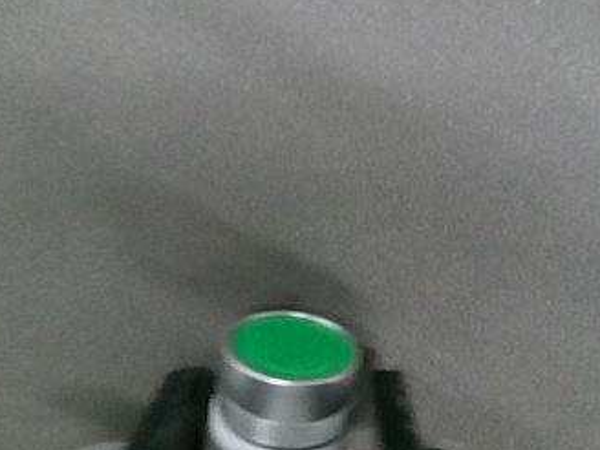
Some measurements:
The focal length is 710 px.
Input: Could you work out the distance between the spot at pixel [471, 185] and the green-faced button at [288, 390] in millimeters?
Output: 56 mm
Input: Hey, which is nearer the camera, the spot at pixel [149, 125] or the spot at pixel [41, 394]?
Output: the spot at pixel [149, 125]
Input: the camera and the green-faced button at [288, 390] more than 180 mm apart? (yes/no)
Output: no
Input: Quick one: depth of the spot at pixel [471, 185] in millimeters?
Output: 146 mm
Input: In terms of distance to the camera, which is greater: the spot at pixel [423, 0] or the spot at pixel [595, 321]?
Output: the spot at pixel [595, 321]
Input: Where along the depth axis is the spot at pixel [546, 227], counting from the camera in millimeters?
Output: 150 mm
Input: how far between the spot at pixel [423, 0] and the spot at pixel [187, 202]
I need it in millimeters.
Output: 62 mm
